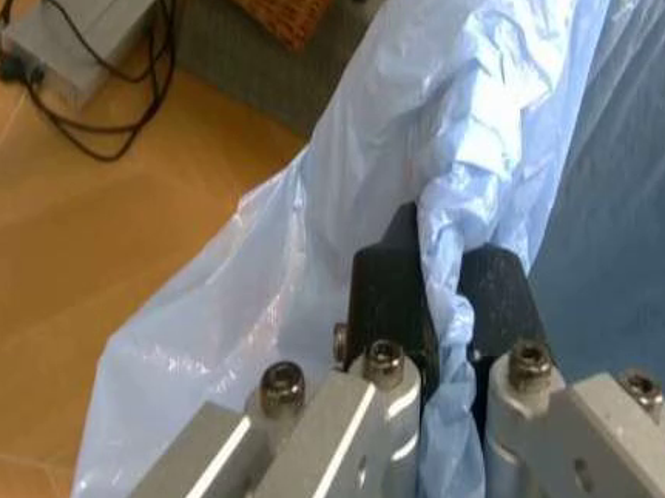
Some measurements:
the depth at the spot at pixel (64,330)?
0.731 metres.
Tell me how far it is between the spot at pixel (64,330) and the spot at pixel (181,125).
0.343 metres.
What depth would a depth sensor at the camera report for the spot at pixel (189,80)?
0.986 metres.
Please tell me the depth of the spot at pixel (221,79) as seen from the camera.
0.997 metres.
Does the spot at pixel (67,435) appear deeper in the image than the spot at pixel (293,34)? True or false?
False.
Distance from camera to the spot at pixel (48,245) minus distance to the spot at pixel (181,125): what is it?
-0.173 metres.
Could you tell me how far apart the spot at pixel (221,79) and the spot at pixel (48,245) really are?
0.391 metres.
